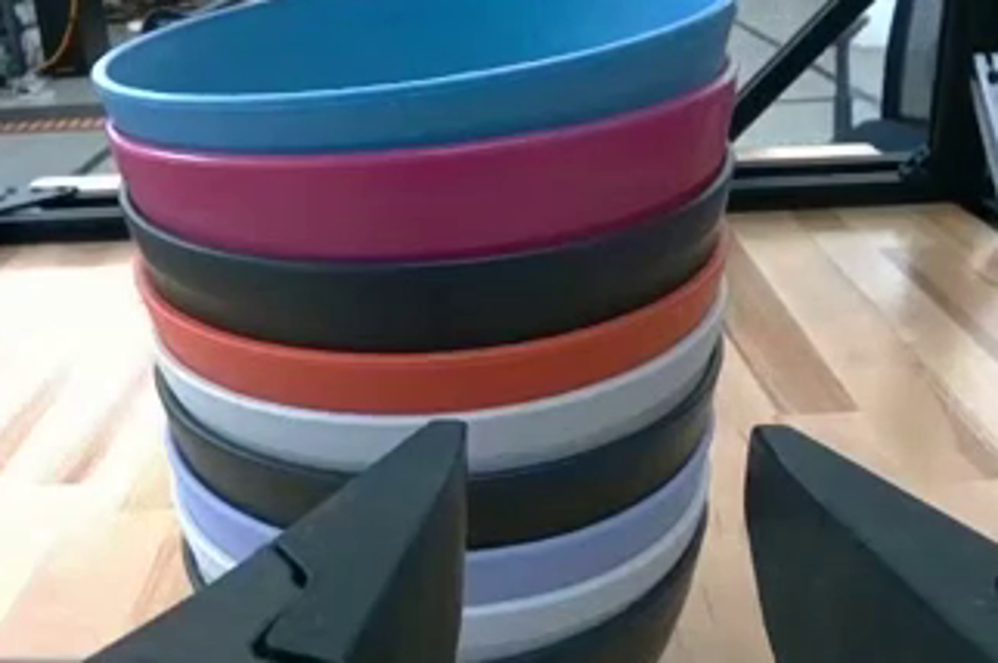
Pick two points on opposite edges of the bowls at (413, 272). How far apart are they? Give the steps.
True span ≈ 11.4 cm
Opposite edges: (152, 283), (703, 260)
Span in pixels = √((703 − 152)² + (283 − 260)²) = 551 px
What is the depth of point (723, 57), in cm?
21.4
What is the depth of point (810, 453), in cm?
9.7
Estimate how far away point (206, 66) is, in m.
0.271
